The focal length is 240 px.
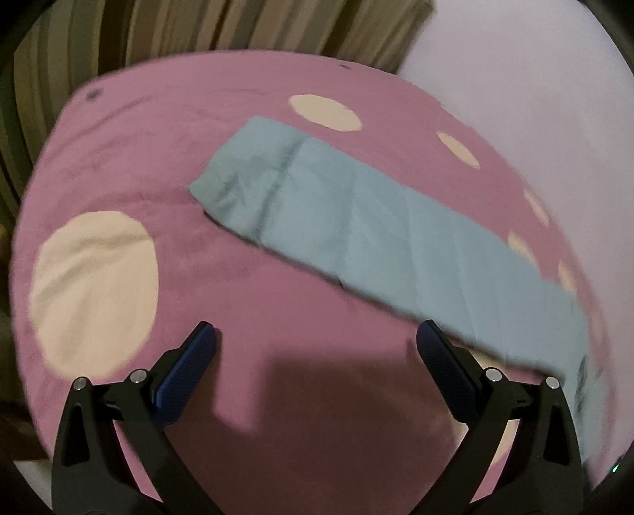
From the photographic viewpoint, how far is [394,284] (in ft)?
0.488

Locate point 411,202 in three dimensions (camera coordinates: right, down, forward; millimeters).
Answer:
(85, -49, 205)

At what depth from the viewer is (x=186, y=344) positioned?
0.274ft

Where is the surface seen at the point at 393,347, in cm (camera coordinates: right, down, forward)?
(4.7, 5.4, 13.6)

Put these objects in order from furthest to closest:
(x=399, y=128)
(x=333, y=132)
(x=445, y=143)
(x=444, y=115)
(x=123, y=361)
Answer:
(x=444, y=115), (x=445, y=143), (x=399, y=128), (x=333, y=132), (x=123, y=361)

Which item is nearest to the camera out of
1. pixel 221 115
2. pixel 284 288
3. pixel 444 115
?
pixel 284 288

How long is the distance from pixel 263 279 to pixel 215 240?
0.038 m

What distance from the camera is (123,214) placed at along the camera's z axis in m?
0.120

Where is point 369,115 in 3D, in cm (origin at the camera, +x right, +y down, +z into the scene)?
(8.3, -21.8, 32.8)

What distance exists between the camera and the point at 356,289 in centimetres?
14.4

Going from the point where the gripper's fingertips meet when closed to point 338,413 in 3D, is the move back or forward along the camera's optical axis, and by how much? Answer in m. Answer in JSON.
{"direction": "back", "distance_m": 0.025}

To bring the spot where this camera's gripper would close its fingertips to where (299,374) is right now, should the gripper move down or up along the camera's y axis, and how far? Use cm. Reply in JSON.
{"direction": "down", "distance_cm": 2.3}

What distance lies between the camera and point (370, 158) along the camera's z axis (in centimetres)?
25.1

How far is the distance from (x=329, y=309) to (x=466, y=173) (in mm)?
357

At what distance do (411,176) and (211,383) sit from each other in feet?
0.902

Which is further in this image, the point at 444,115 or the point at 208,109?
the point at 444,115

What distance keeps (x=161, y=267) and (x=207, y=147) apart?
0.117m

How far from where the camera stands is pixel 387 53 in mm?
626

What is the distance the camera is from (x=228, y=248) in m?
0.137

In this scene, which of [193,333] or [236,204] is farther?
[236,204]

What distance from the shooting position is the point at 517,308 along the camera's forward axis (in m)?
0.177

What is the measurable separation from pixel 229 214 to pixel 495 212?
0.369m

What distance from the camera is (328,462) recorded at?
89mm

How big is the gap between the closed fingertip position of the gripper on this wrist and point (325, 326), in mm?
6

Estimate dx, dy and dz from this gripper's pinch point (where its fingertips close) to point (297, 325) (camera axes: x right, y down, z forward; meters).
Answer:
(-0.009, 0.001, -0.004)

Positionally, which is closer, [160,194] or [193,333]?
[193,333]

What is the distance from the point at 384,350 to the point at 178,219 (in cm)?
14.9
